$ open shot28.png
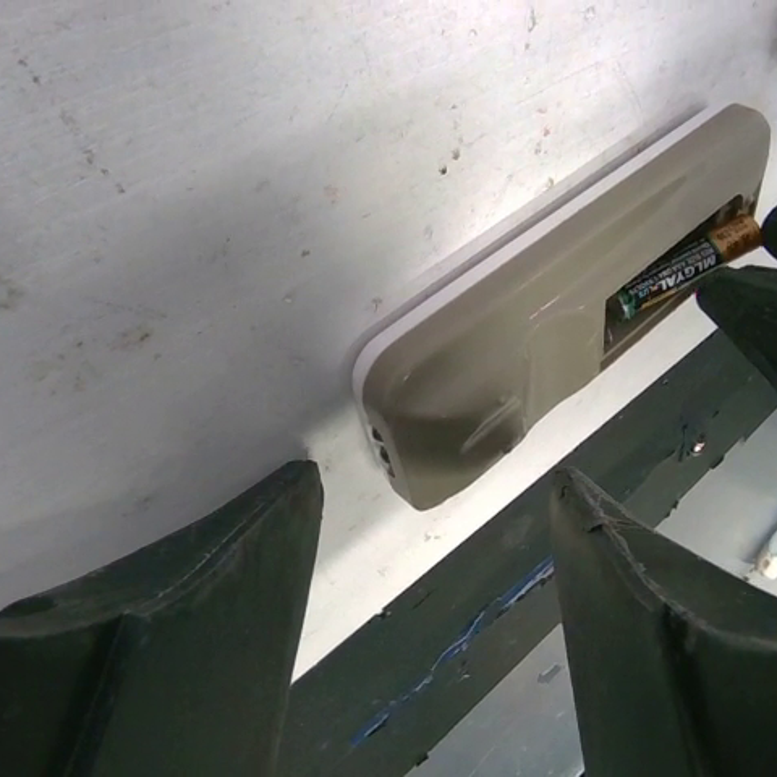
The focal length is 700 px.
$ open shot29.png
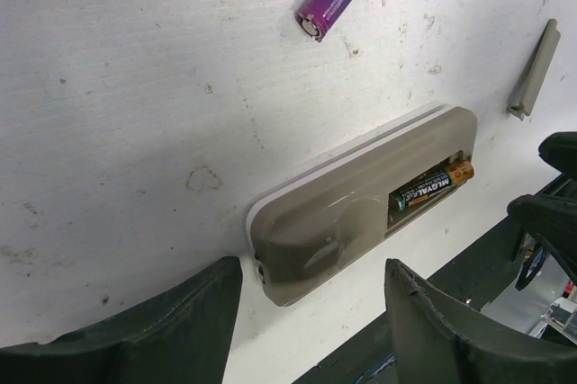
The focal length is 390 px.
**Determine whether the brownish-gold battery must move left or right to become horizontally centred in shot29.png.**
left

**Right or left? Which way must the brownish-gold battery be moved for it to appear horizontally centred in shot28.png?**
left

